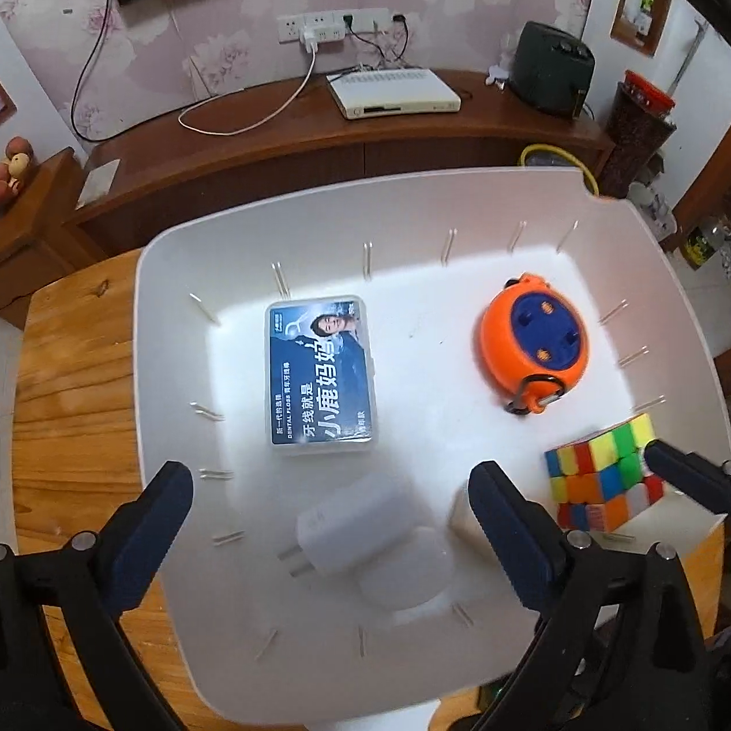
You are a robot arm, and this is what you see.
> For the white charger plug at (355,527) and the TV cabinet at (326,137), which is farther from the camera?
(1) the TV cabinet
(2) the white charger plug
1
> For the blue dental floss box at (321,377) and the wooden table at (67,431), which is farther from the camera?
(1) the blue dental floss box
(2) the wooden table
2
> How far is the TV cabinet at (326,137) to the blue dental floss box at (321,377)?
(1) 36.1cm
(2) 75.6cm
2
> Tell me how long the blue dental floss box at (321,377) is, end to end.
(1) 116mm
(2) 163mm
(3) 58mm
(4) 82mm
4
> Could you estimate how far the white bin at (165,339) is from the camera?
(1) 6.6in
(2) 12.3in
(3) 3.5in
1
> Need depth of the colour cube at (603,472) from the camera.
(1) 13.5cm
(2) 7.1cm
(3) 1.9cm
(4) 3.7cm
1
